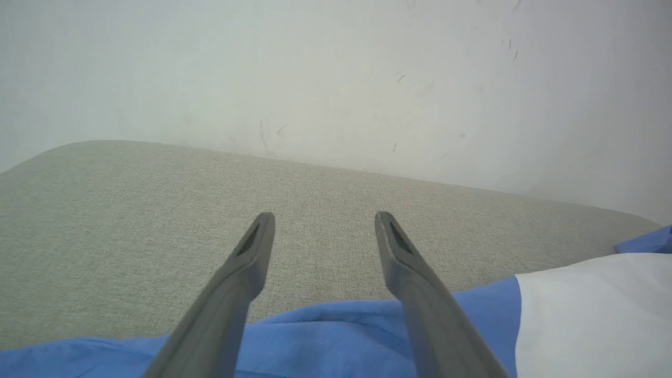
lens-to-spot at pixel column 274, row 308 distance: 7.2 inches
the spot at pixel column 558, row 248 distance from viewpoint: 11.2 inches
the spot at pixel column 505, row 132 or the spot at pixel column 185, row 267 in front: The spot at pixel column 185, row 267
the spot at pixel column 93, row 222 distance from viewpoint: 9.0 inches
direct distance the spot at pixel column 162, row 79–the spot at pixel column 185, row 267: 15.9 inches
the spot at pixel column 162, row 79 camera distance: 17.9 inches
